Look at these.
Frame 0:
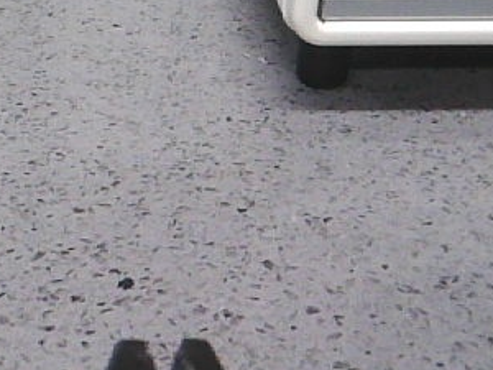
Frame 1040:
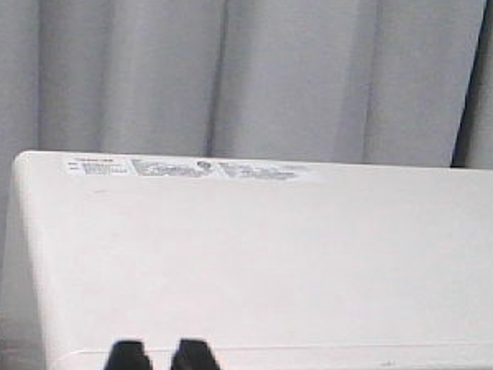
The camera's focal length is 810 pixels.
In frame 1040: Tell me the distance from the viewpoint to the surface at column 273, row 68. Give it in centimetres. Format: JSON {"estimate_cm": 64.8}
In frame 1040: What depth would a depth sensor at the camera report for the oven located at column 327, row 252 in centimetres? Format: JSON {"estimate_cm": 38.8}
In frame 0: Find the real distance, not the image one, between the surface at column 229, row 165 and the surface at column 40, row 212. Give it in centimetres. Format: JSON {"estimate_cm": 5.8}
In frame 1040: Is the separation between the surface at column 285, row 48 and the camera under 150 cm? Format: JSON {"estimate": true}
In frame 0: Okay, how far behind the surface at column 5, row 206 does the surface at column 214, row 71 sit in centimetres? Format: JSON {"estimate_cm": 7.0}
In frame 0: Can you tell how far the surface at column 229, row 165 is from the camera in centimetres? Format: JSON {"estimate_cm": 23.9}
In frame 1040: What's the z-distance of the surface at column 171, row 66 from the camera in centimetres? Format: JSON {"estimate_cm": 62.5}
